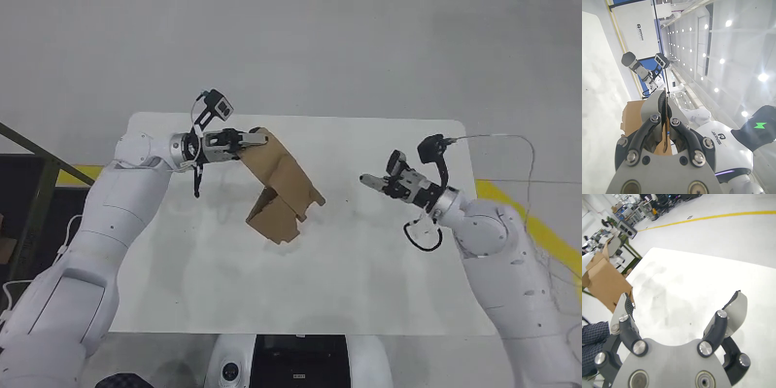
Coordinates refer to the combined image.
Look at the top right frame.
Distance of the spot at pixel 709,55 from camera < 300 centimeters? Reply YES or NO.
NO
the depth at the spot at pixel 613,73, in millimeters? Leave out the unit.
475
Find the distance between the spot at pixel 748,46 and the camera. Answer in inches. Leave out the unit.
135.5
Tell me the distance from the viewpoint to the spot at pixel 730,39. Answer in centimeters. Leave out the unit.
394.4
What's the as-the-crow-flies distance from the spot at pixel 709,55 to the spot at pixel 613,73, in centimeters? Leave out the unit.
553.2
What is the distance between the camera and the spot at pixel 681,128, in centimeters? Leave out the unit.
8.2
